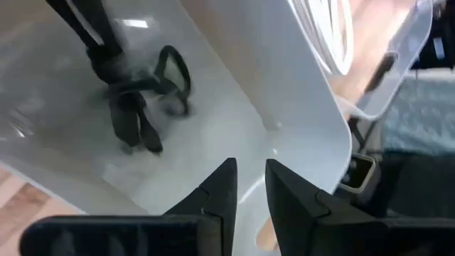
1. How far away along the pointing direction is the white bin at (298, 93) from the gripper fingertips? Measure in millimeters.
65 millimeters.
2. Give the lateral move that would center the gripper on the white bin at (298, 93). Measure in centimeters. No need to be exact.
Right: 4 centimeters.
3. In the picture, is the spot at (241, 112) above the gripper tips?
Yes.
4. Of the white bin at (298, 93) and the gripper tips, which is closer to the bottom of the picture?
The gripper tips.
